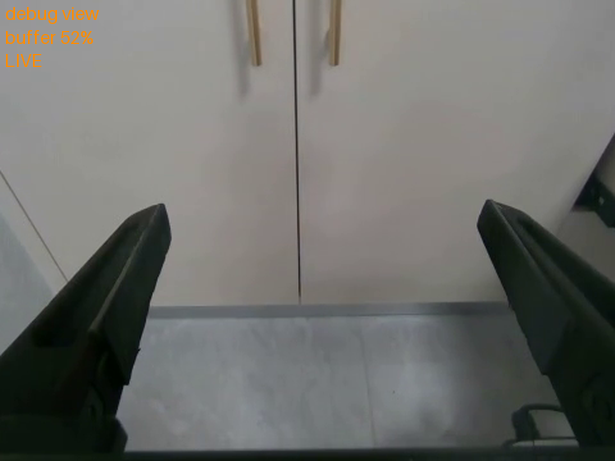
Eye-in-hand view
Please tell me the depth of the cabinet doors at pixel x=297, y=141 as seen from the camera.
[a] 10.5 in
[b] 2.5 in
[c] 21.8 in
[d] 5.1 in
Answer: [c] 21.8 in
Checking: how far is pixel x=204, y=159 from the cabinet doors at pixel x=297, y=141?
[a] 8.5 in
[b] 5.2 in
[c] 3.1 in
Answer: [b] 5.2 in
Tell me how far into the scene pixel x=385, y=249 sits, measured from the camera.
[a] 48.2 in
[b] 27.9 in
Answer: [b] 27.9 in
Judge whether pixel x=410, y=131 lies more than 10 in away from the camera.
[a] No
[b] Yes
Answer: [b] Yes
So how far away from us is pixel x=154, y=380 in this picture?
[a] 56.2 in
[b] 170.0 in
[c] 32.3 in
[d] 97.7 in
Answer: [c] 32.3 in
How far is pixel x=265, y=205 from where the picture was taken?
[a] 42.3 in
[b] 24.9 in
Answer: [b] 24.9 in
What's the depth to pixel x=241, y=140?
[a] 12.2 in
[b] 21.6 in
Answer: [b] 21.6 in
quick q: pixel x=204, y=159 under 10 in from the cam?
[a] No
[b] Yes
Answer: [a] No
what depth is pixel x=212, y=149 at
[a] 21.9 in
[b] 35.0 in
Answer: [a] 21.9 in
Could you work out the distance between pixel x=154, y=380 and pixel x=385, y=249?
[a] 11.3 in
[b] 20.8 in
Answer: [b] 20.8 in
